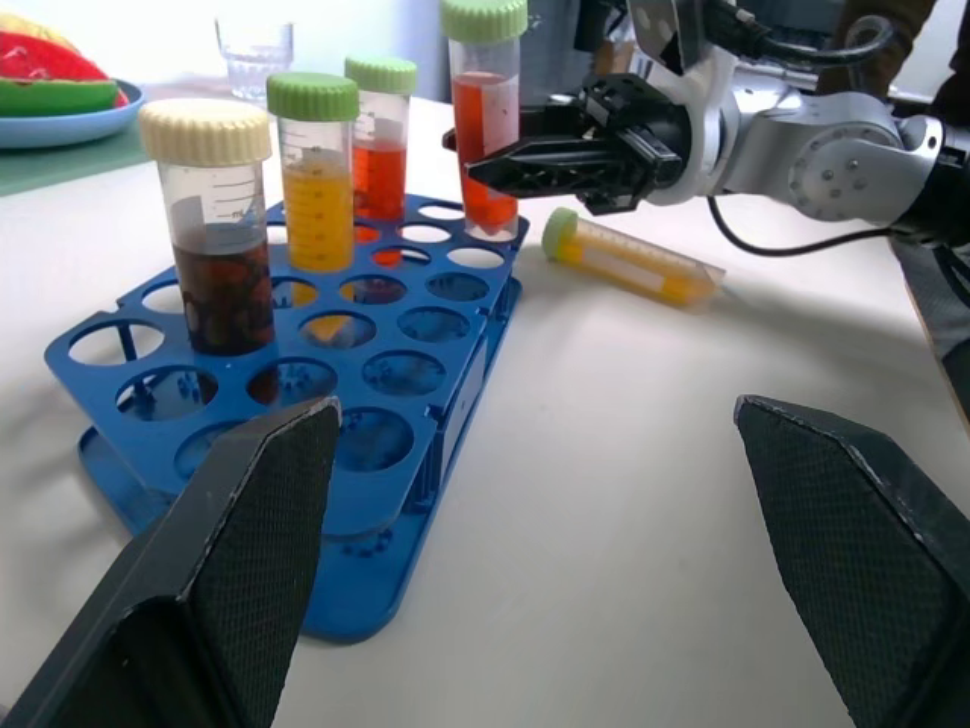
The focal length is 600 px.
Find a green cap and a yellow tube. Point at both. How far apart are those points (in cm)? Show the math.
Green cap: at (305, 97), depth ≈ 22.7 cm
Yellow tube: at (655, 272), depth ≈ 38.3 cm
Offset across the image ≈ 18.3 cm
Depth offset = 38.3 - 22.7 = 15.6 cm
Distance = √(offset across the image² + depth offset²) = √(18.3² + 15.6²) = 24.0 cm
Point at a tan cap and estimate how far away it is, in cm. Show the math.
Position in the image: (193, 132)
Edges: (141, 132), (269, 132)
Apparent size = 269 - 141 = 128 px
Actual size ≈ 3.5 cm
Distance = focal length × actual size / apparent size = 600 × 3.5 / 128 = 16.4 cm
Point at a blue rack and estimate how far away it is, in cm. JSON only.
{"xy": [399, 340], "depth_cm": 22.6}
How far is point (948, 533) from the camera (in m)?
0.06
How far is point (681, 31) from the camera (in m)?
0.27
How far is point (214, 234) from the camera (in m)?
0.19
